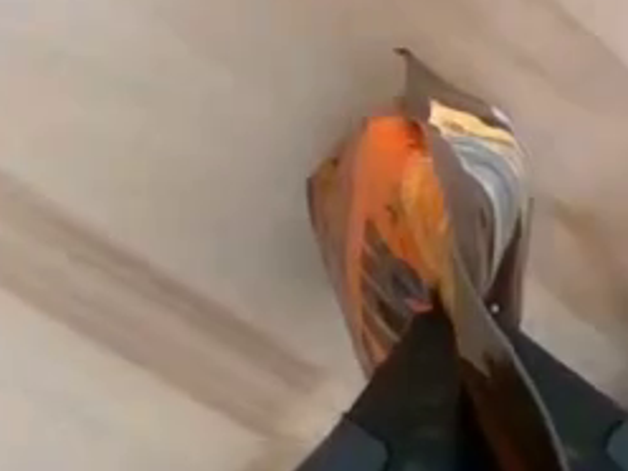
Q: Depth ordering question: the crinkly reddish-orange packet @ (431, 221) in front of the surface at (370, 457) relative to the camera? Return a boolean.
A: False
